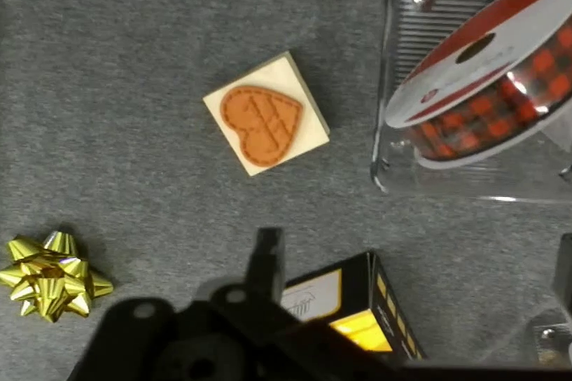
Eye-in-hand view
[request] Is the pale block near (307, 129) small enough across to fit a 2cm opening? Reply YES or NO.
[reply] NO
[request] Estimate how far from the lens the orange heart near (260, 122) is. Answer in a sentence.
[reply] The orange heart near (260, 122) lies at roughly 27.3cm from the camera.
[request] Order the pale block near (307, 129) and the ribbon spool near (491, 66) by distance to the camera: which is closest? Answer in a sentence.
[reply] When the pale block near (307, 129) and the ribbon spool near (491, 66) are compared by distance to the camera, the closer is the ribbon spool.
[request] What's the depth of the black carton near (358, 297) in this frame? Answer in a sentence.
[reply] Measured from the camera, the black carton near (358, 297) is 28.9cm away.
